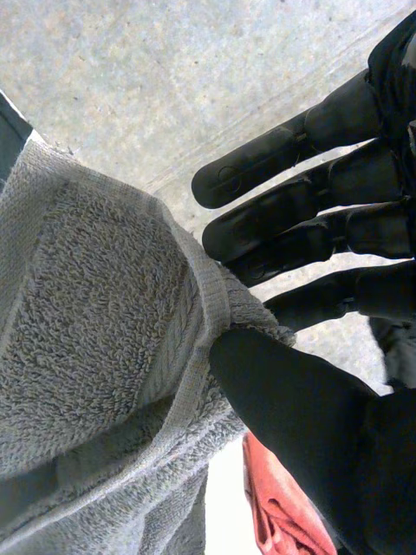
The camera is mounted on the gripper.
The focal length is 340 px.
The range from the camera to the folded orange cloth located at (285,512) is 572 mm.
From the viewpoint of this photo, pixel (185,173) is 699 mm away.
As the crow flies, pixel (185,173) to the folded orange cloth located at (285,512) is 650 mm.
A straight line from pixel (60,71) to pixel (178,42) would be 215 mm long.
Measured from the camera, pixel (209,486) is 508 mm away.
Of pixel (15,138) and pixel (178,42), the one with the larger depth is pixel (178,42).
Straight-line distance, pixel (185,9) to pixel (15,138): 370 mm.
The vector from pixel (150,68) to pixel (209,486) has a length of 702 mm.
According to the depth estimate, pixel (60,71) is 599 mm from the camera.
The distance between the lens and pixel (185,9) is 566 mm.
